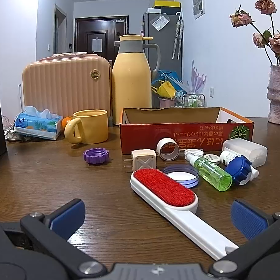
### How far is the spot at pixel (126,16) from where the picture was taken?
about 4.47 meters

### Estimate the camera's range to the brown table at pixel (6,185).
about 0.38 meters

### how far is it the white lint brush at pixel (175,204) to the spot at pixel (53,46)
about 3.72 meters

### Looking at this photo, what's the depth of the white lint brush at pixel (175,204)?
about 0.28 meters

### I'm checking: the spot at pixel (4,63) further than 4 meters from the camera?
nope

### Estimate depth: the spot at pixel (207,153).
about 0.52 meters

